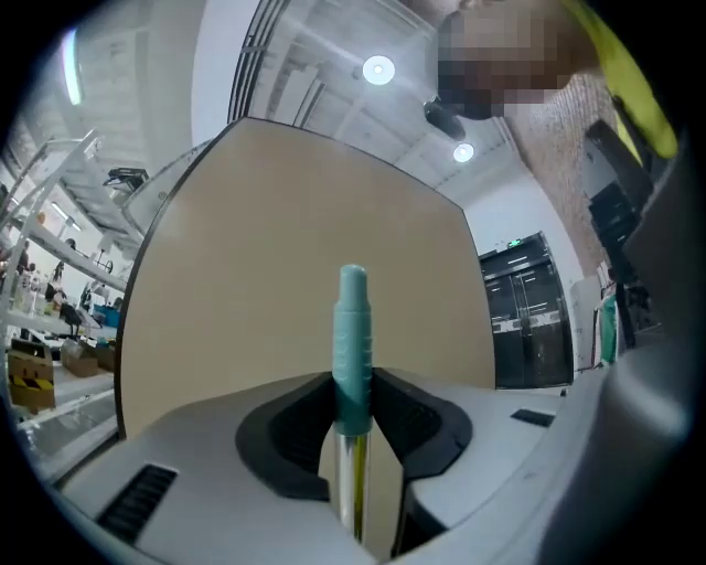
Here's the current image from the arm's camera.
**Tell me the distance from the camera to the beige panel at x=276, y=255.**
about 240 millimeters

